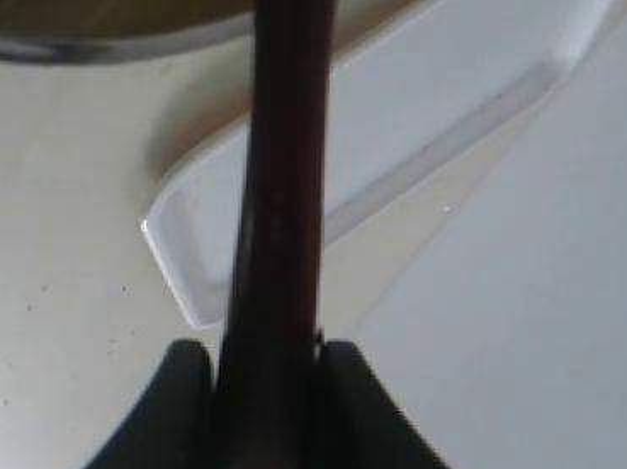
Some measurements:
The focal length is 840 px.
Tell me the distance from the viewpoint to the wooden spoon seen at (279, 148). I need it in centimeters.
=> around 10.1 cm
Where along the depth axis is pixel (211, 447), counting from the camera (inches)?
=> around 4.1 in
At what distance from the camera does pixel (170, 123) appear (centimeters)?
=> around 25.7 cm
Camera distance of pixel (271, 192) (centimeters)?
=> around 10.3 cm
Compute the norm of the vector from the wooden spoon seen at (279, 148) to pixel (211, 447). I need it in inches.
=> around 1.5 in
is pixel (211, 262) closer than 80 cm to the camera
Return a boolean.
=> true
